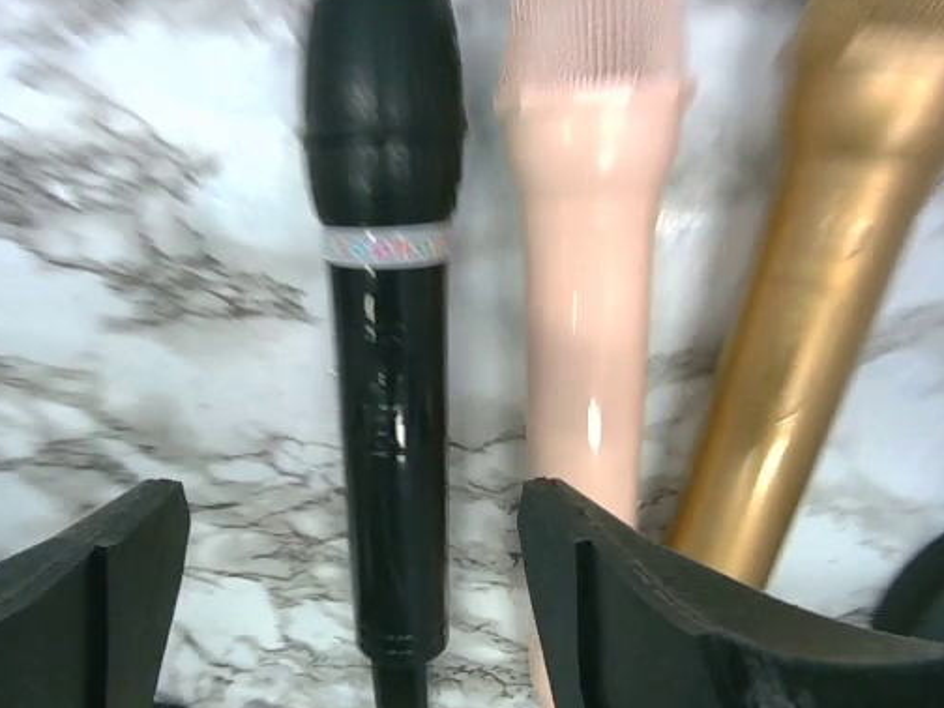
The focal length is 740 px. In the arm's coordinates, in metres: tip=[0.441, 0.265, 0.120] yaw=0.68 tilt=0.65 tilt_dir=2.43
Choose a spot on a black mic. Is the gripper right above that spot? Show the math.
Black mic: pixel (384, 115)
Going straight down, the gripper lands at: (391, 418)
Error right in the image ≈ 0.001 m
Error up in the image ≈ 0.079 m
Image right, in the arm's axes = (cos(yaw), sin(yaw)) = (cos(0.68), sin(0.68)) = (0.778, 0.629)
Image up, in the arm's axes = (-sin(yaw), cos(yaw)) = (-0.629, 0.778)
Move = error right · image right + error up · image up = 0.001 · (0.778, 0.629) + 0.079 · (-0.629, 0.778) = (-0.049, 0.062) m
New position = tip + move = (0.441, 0.265) + (-0.049, 0.062) = (0.392, 0.327) m
Distance to move = √((-0.049)² + 0.062²) = 0.079 m
Lined up (within 0.02 m)? 0.079 ≥ 0.02, so no
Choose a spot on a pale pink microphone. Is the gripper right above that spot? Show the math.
Pale pink microphone: pixel (592, 96)
Going straight down, the gripper lands at: (391, 418)
Error right in the image ≈ 0.050 m
Error up in the image ≈ 0.082 m
Image right, in the arm's axes = (cos(yaw), sin(yaw)) = (cos(0.68), sin(0.68)) = (0.778, 0.629)
Image up, in the arm's axes = (-sin(yaw), cos(yaw)) = (-0.629, 0.778)
Move = error right · image right + error up · image up = 0.050 · (0.778, 0.629) + 0.082 · (-0.629, 0.778) = (-0.013, 0.095) m
New position = tip + move = (0.441, 0.265) + (-0.013, 0.095) = (0.428, 0.360) m
Distance to move = √((-0.013)² + 0.095²) = 0.096 m
Lined up (within 0.02 m)? 0.096 ≥ 0.02, so no
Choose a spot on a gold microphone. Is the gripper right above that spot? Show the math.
Gold microphone: pixel (885, 49)
Going straight down, the gripper lands at: (391, 418)
Error right in the image ≈ 0.113 m
Error up in the image ≈ 0.090 m
Image right, in the arm's axes = (cos(yaw), sin(yaw)) = (cos(0.68), sin(0.68)) = (0.778, 0.629)
Image up, in the arm's axes = (-sin(yaw), cos(yaw)) = (-0.629, 0.778)
Move = error right · image right + error up · image up = 0.113 · (0.778, 0.629) + 0.090 · (-0.629, 0.778) = (0.031, 0.141) m
New position = tip + move = (0.441, 0.265) + (0.031, 0.141) = (0.472, 0.406) m
Distance to move = √(0.031² + 0.141²) = 0.144 m
Lined up (within 0.02 m)? 0.144 ≥ 0.02, so no
